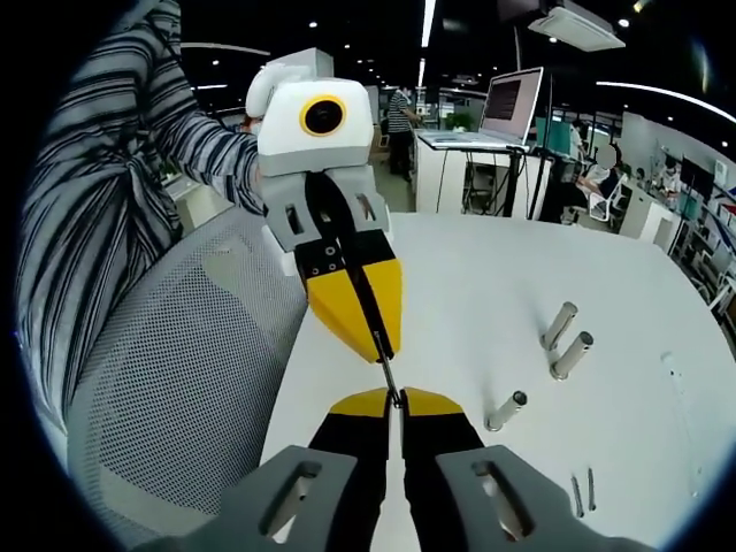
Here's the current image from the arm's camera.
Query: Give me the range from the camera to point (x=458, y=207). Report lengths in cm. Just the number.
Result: 197.1
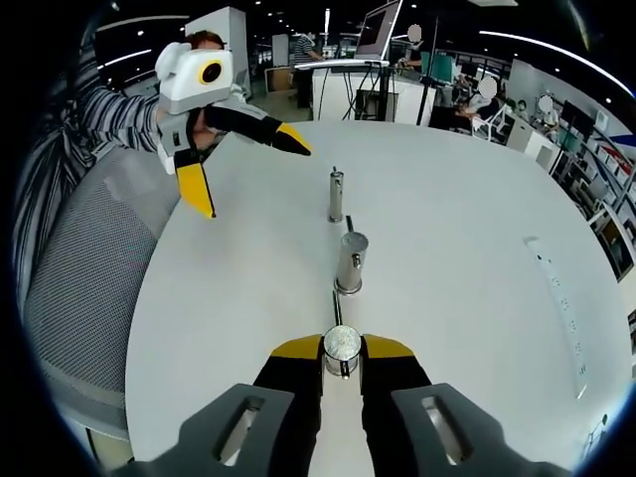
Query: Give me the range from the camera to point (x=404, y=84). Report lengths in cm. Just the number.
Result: 140.8
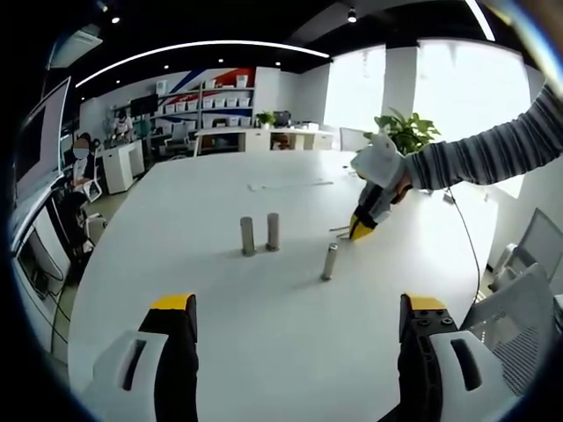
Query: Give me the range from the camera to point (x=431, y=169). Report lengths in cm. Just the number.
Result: 23.4
